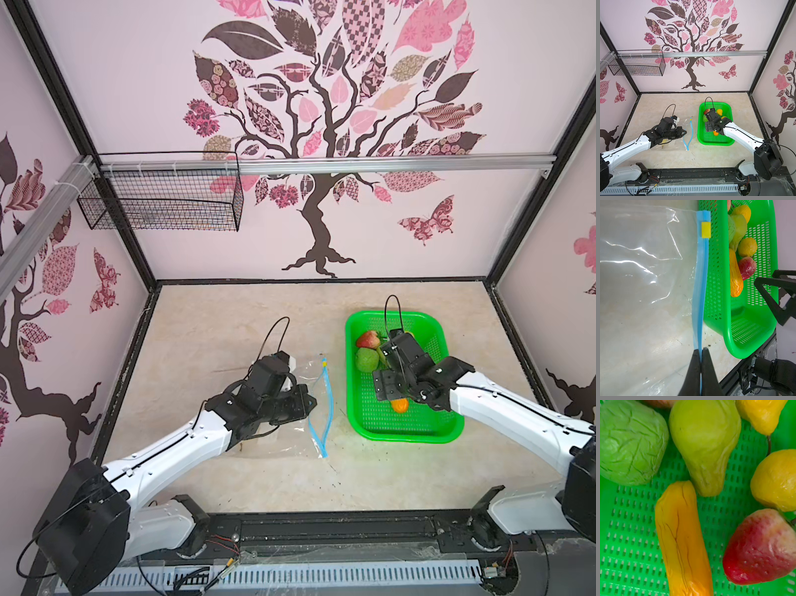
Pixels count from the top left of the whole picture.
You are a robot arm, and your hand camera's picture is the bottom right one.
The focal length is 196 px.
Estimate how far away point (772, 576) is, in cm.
17.1
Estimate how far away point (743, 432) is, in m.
0.22
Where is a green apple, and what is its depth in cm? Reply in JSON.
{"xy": [629, 441], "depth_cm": 14.4}
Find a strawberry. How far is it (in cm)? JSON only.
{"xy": [763, 547], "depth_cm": 16.3}
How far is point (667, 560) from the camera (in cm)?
16.9
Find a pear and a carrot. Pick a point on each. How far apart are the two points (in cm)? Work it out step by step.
Pear: pixel (704, 438), depth ≈ 15.7 cm
Carrot: pixel (684, 553), depth ≈ 16.5 cm
Difference across the image ≈ 9.0 cm
Depth difference = 16.5 − 15.7 = 0.8 cm
Distance = √(difference across the image² + depth difference²) = √(9.0² + 0.8²) = 9.0 cm
